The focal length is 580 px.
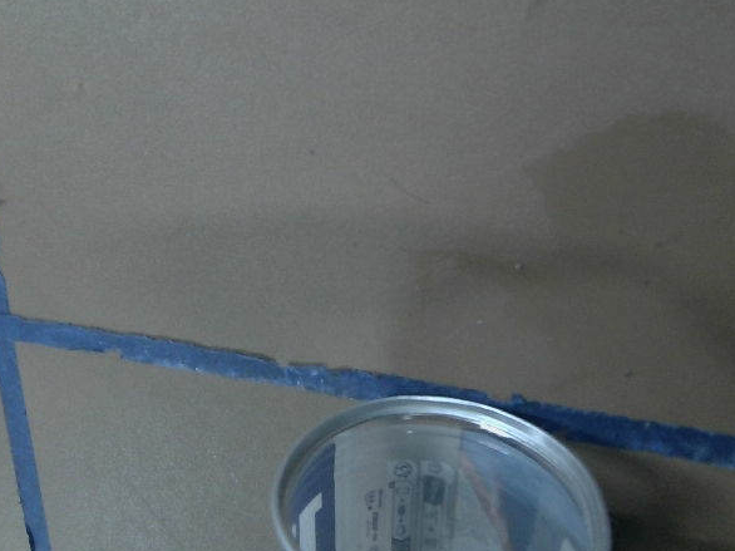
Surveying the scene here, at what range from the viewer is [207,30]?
151 millimetres

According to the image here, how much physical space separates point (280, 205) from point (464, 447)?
0.276 ft

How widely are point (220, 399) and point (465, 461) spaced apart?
80mm

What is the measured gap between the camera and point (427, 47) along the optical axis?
0.459ft

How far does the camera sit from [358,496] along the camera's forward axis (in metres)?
0.156

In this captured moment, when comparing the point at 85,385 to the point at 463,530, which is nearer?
the point at 463,530

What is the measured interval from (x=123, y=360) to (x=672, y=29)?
0.181m

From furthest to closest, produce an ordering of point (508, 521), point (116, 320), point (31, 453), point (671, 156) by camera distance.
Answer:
point (31, 453), point (116, 320), point (508, 521), point (671, 156)

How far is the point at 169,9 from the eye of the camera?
0.151 m

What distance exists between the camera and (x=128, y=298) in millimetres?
184

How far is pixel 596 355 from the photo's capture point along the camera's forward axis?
0.505 ft

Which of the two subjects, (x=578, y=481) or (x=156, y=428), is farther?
(x=156, y=428)

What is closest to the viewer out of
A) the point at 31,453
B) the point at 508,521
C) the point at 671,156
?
the point at 671,156

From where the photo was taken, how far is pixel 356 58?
0.144 m

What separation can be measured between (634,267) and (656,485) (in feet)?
0.209

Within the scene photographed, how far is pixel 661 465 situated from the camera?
0.159 m

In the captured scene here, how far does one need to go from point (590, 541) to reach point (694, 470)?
1.53 inches

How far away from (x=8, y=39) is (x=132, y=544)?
0.581 feet

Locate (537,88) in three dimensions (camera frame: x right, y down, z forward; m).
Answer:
(0.040, -0.044, 0.137)

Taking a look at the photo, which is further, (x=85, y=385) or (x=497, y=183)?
(x=85, y=385)

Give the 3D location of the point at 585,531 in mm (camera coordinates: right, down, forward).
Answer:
(54, 63, 145)

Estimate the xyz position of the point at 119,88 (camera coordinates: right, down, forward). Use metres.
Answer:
(-0.069, -0.052, 0.162)

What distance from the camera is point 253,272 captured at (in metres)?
0.170
